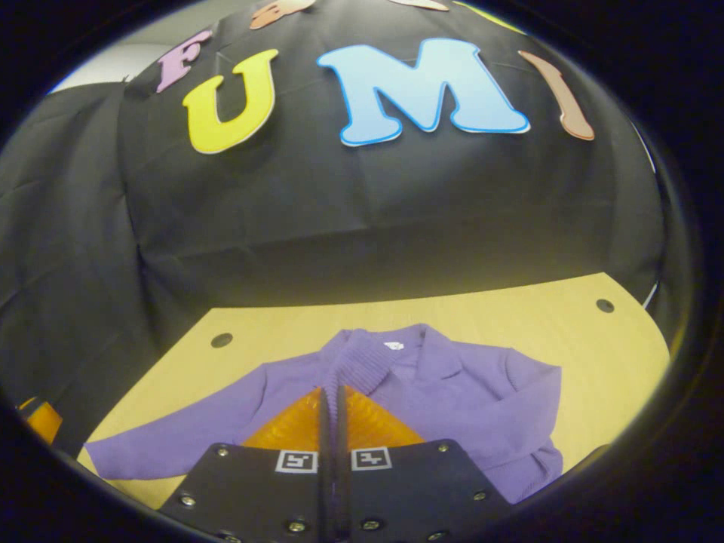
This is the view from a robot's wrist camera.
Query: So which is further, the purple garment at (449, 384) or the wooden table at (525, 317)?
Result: My answer is the wooden table.
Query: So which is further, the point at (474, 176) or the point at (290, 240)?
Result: My answer is the point at (290, 240).
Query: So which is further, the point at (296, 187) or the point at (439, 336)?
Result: My answer is the point at (296, 187).
